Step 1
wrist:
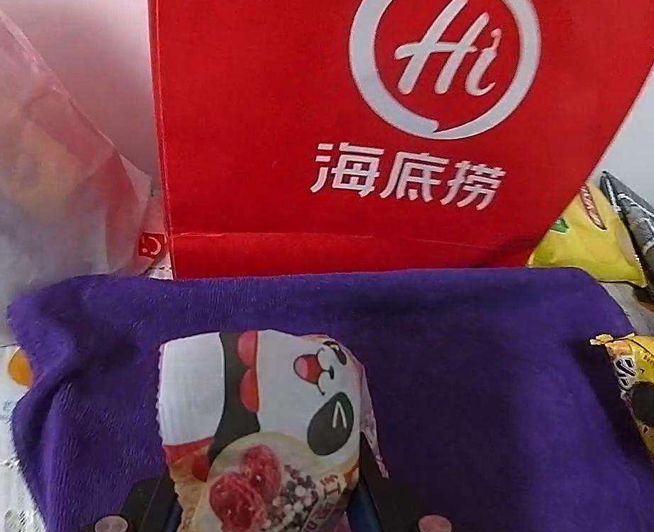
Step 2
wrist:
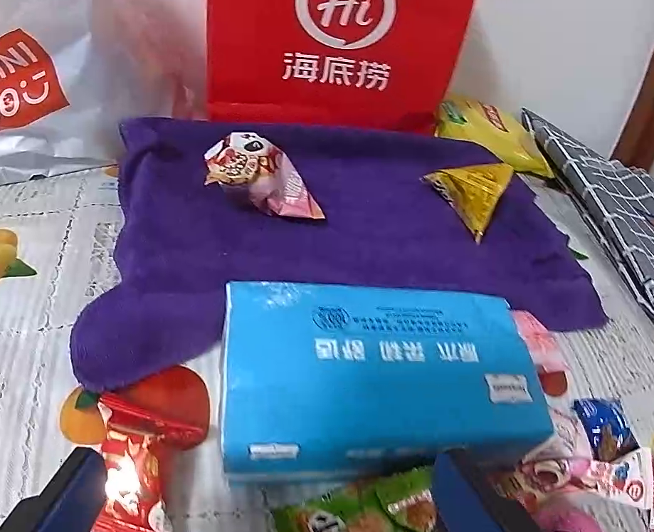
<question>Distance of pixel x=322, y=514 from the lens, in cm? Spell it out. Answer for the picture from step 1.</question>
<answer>eight centimetres</answer>
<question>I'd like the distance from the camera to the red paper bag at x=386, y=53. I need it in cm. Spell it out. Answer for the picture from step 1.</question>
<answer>sixteen centimetres</answer>
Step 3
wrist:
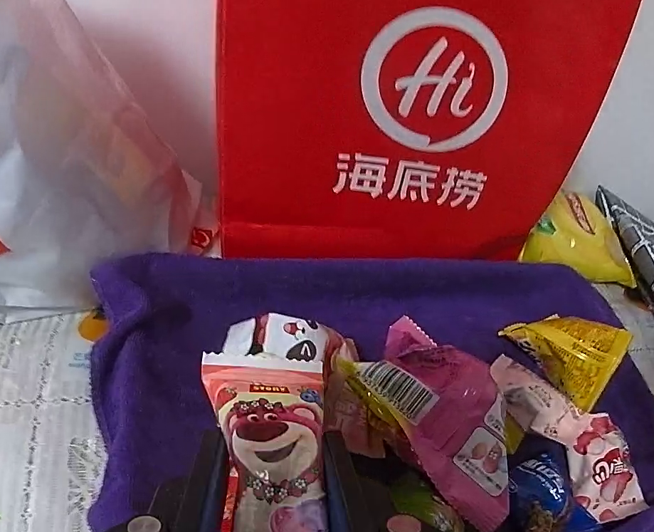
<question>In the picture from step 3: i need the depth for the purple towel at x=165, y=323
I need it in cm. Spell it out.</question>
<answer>twenty-two centimetres</answer>
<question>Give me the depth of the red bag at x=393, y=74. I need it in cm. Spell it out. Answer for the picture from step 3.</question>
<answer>twenty-one centimetres</answer>
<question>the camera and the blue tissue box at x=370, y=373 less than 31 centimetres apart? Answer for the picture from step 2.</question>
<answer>yes</answer>
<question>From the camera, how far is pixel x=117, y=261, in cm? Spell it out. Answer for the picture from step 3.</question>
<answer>twenty-two centimetres</answer>
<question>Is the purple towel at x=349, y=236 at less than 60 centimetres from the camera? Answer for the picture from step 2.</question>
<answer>yes</answer>
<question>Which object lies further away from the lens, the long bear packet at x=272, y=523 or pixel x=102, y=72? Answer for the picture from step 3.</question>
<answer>pixel x=102, y=72</answer>
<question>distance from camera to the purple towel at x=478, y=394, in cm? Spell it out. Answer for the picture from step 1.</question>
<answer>twenty-three centimetres</answer>
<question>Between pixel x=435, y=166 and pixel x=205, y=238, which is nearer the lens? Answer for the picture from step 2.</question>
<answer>pixel x=205, y=238</answer>
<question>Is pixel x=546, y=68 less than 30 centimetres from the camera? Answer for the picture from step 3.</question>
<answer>yes</answer>
